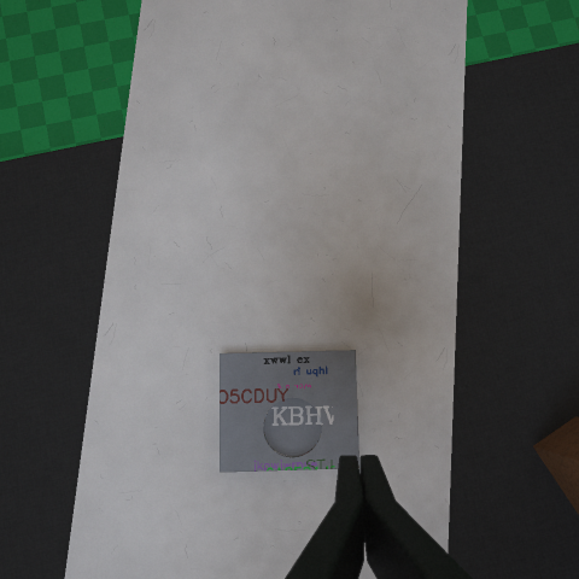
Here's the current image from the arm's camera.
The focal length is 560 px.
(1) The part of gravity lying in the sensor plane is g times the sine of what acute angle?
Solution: 9 degrees
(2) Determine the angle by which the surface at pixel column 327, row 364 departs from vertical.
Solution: 90 degrees
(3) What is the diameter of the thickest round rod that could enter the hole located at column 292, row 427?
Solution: 38 millimetres
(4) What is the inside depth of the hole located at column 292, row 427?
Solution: 7 millimetres
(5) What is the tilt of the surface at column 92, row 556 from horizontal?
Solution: 0 degrees
